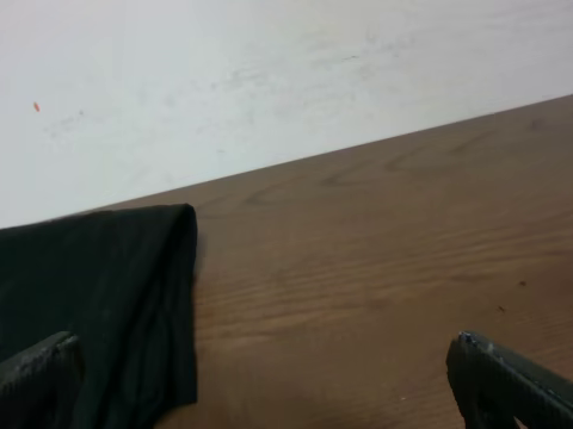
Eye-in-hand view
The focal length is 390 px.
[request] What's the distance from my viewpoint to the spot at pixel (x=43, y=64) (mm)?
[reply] 476 mm
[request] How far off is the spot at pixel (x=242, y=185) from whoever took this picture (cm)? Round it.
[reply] 56 cm
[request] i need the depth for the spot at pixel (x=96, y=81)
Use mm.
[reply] 497 mm
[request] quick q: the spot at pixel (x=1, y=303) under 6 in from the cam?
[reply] Nope
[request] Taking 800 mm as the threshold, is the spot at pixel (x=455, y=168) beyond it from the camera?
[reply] Nope
